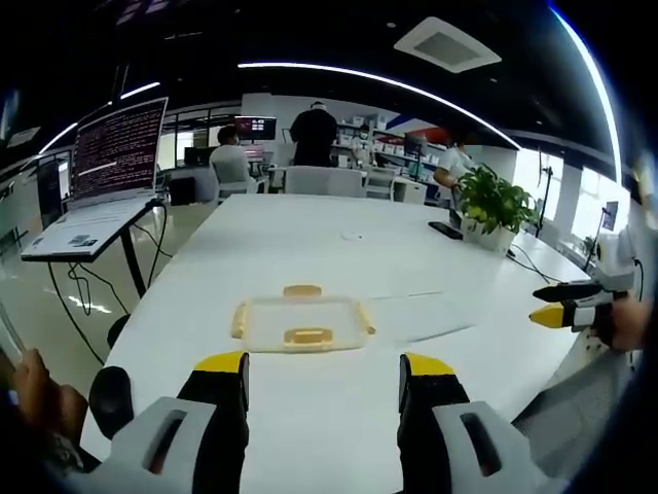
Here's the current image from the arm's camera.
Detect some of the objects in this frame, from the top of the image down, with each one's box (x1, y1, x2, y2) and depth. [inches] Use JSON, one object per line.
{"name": "wall-mounted monitor", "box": [235, 116, 277, 140], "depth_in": 106.3}
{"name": "white office chair", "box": [272, 143, 296, 168], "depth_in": 126.0}
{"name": "white office chair", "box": [285, 166, 364, 198], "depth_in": 45.4}
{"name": "white office chair", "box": [365, 167, 396, 201], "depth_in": 123.9}
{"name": "green potted plant", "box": [460, 167, 536, 255], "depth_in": 24.7}
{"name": "white office chair", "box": [215, 167, 268, 203], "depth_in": 83.4}
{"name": "black smartphone", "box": [428, 221, 463, 240], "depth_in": 32.5}
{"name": "clear plastic container lid", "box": [232, 294, 374, 353], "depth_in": 12.1}

